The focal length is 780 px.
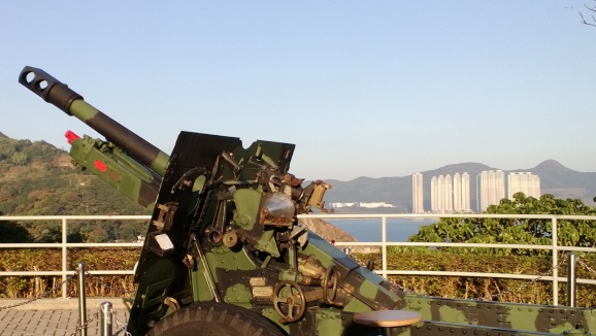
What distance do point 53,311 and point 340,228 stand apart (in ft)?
15.3

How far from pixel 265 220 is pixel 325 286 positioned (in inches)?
22.0

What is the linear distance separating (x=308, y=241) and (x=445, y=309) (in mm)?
1034

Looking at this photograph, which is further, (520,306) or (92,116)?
(92,116)

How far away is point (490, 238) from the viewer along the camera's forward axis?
1224 cm

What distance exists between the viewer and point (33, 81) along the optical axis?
6.48m

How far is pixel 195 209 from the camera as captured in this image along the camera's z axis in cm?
495

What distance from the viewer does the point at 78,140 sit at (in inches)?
233

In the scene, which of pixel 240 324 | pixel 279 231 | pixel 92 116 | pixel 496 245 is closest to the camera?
pixel 240 324

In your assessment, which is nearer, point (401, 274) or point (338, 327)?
point (338, 327)

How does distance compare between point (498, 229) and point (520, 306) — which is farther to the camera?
point (498, 229)

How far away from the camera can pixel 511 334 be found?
14.0 feet

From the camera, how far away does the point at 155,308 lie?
522 centimetres

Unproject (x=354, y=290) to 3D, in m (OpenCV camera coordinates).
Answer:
(0.35, 0.77, 4.91)

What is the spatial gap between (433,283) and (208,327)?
7.97 meters

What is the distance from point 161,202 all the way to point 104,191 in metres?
21.9

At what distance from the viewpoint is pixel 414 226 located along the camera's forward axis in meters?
12.6

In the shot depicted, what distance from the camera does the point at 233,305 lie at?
4.52 m

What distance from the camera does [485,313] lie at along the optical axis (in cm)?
519

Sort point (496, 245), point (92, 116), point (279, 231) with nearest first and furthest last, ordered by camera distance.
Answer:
1. point (279, 231)
2. point (92, 116)
3. point (496, 245)

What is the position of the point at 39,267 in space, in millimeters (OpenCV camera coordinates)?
(-4183, 1607, 12252)

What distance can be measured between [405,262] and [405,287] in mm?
440

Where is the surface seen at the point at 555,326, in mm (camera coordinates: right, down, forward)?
(1619, 1006, 5088)
